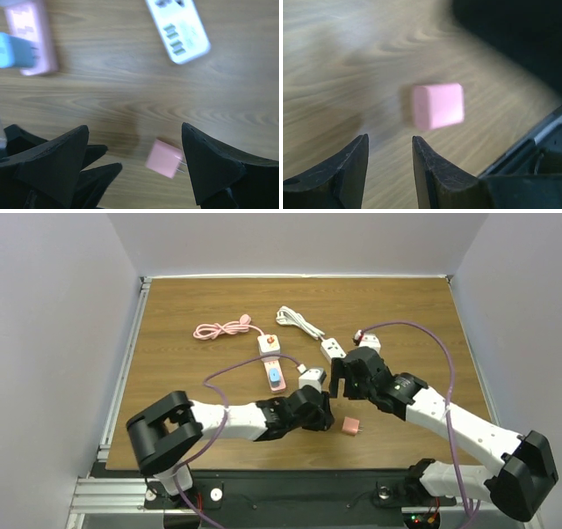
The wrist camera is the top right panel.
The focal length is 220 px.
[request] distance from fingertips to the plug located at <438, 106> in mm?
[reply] 66 mm.
